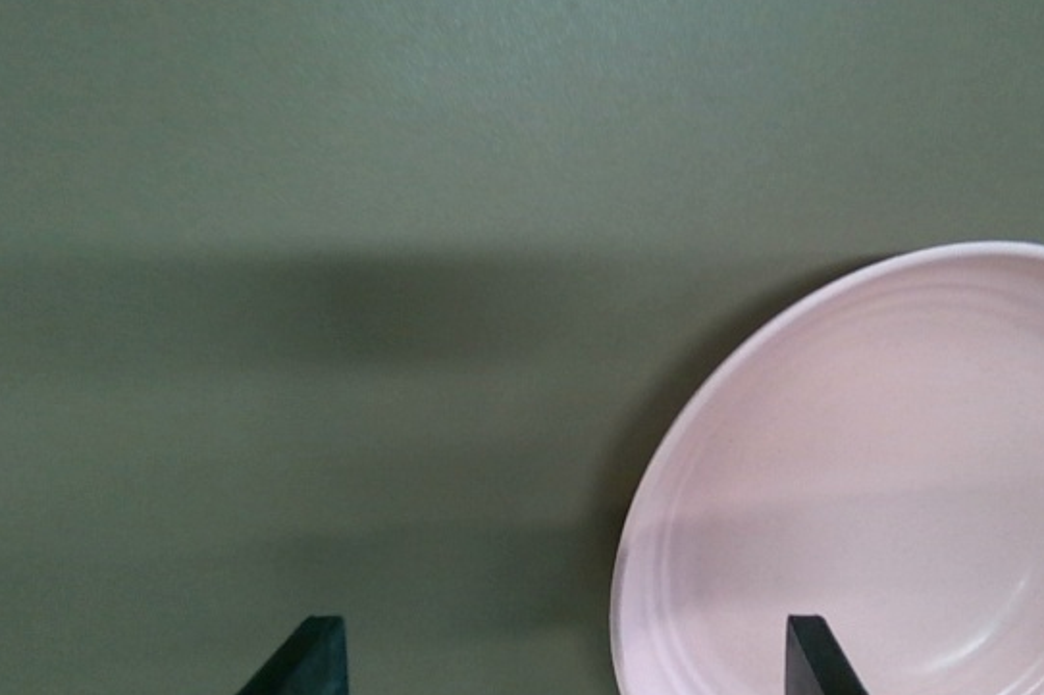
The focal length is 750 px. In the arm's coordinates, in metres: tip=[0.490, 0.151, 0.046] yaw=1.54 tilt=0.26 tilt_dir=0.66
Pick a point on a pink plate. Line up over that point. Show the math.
Pink plate: at (937, 516)
Where the gripper would land: (547, 514)
Error right in the image ≈ 0.123 m
Error up in the image ≈ -0.013 m
Image right, in the arm's axes = (cos(yaw), sin(yaw)) = (cos(1.54), sin(1.54)) = (0.031, 1.000)
Image up, in the arm's axes = (-sin(yaw), cos(yaw)) = (-1.000, 0.031)
Move = error right × image right + error up × image up = 0.123 × (0.031, 1.000) + (-0.013) × (-1.000, 0.031) = (0.017, 0.123) m
Target = tip + move = (0.490, 0.151) + (0.017, 0.123) = (0.507, 0.274) m
Distance to move = √(0.017² + 0.123²) = 0.124 m
Lined up to begin with (within 0.02 m)? 0.124 ≥ 0.02, so no
